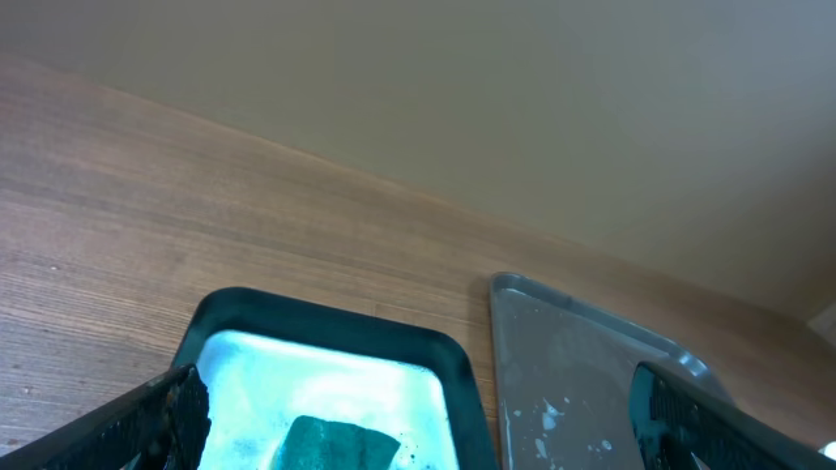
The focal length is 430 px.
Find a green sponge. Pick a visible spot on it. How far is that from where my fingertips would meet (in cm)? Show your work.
Where the fingertips would meet: pixel (415, 386), depth ≈ 9.5 cm
Green sponge: pixel (327, 444), depth ≈ 21.9 cm
Forward = object depth - fingertip depth = 21.9 - 9.5 = 12.4 cm
Right of the fingertips ≈ -4.7 cm
Down from the fingertips ≈ 7.4 cm
Distance = sqrt(forward^2 + right^2 + down^2) = sqrt(12.4^2 + (-4.7)^2 + 7.4^2) = 15.2 cm
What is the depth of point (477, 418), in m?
0.27
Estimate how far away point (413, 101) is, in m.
0.57
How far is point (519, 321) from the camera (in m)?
0.45
